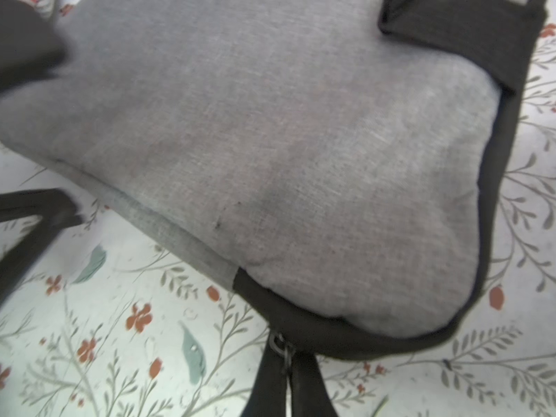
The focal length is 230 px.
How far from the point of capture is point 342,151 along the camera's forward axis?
0.318 ft

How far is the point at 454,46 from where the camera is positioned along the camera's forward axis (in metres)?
0.113

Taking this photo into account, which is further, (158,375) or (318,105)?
(158,375)

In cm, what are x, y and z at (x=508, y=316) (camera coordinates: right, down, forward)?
(12.0, 5.2, 11.6)

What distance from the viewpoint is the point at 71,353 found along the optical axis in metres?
0.151

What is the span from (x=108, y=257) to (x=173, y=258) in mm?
47

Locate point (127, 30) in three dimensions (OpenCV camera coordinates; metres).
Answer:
(-0.101, -0.112, 0.160)

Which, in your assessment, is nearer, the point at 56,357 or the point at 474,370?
the point at 474,370

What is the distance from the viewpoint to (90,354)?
0.148 m

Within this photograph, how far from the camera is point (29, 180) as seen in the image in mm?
190

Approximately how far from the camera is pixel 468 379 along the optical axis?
113 mm

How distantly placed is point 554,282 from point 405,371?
0.296ft

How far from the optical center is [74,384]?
0.145 meters

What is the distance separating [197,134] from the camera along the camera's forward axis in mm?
128

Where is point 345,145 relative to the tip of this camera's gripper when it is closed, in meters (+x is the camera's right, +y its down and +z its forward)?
(0.023, -0.074, 0.002)

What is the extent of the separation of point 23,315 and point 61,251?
42mm

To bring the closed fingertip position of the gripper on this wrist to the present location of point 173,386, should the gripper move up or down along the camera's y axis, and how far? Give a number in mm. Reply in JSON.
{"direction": "down", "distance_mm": 44}

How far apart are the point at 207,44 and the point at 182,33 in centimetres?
2.2

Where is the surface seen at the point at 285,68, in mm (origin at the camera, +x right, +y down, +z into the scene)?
(4, -67, 120)

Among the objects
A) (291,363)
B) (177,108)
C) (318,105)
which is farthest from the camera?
(177,108)

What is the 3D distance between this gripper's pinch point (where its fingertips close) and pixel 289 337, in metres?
0.013

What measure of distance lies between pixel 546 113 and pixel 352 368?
7.42 inches

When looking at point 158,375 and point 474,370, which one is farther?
point 158,375

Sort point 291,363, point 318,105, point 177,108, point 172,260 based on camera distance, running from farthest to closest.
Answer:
point 172,260
point 177,108
point 318,105
point 291,363

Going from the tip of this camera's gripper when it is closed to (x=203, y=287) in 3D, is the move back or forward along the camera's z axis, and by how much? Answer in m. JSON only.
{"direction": "forward", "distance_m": 0.052}

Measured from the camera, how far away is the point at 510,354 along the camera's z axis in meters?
0.112

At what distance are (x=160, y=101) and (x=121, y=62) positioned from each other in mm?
46
